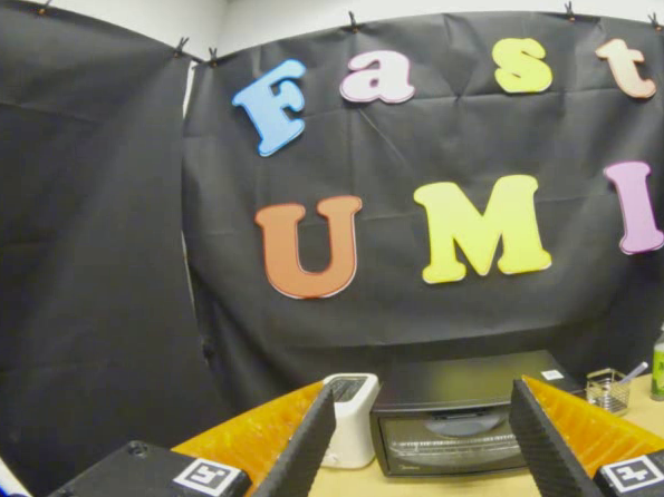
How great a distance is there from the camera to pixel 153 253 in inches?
36.09

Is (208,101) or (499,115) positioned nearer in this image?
(499,115)

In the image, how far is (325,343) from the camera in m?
0.96

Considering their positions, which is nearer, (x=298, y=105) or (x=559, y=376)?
(x=559, y=376)

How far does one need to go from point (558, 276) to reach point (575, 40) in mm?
996

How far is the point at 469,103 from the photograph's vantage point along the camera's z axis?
93.7cm

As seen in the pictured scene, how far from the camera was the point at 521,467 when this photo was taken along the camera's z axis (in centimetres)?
41.7

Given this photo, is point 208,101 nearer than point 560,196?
No

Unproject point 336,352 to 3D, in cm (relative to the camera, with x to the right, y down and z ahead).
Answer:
(0.1, 32.4, 94.4)

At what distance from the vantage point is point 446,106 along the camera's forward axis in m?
0.96

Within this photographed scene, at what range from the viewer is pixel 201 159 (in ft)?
3.49

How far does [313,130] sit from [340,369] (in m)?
0.80

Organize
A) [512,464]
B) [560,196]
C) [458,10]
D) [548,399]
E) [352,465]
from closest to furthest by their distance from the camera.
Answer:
[548,399] → [512,464] → [352,465] → [560,196] → [458,10]

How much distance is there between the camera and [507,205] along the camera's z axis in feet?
2.90

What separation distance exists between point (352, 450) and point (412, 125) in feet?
3.14

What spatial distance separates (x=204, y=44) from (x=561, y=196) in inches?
60.57

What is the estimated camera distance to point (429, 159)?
3.148 feet

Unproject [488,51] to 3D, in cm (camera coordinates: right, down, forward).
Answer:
(46.8, -75.8, 93.2)

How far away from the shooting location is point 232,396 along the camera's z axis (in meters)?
1.04

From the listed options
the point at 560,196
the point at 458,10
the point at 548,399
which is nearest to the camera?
the point at 548,399

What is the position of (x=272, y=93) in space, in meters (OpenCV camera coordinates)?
(-0.232, -0.594, 1.107)

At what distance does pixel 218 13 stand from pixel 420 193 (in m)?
1.45

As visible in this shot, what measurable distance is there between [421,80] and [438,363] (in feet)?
3.06
